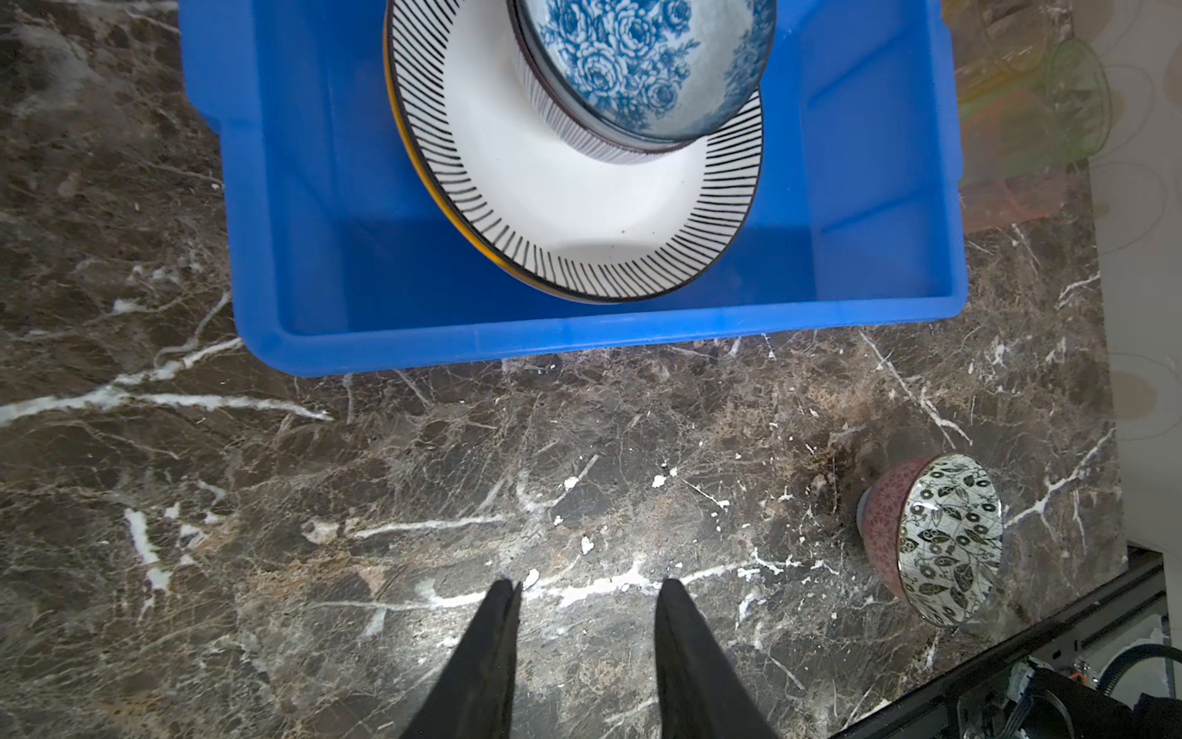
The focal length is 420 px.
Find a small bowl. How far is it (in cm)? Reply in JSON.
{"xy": [638, 75], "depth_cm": 21.4}
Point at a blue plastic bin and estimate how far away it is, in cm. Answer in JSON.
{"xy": [363, 286], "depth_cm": 22.4}
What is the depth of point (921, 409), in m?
0.379
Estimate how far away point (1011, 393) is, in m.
0.424
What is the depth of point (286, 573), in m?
0.214
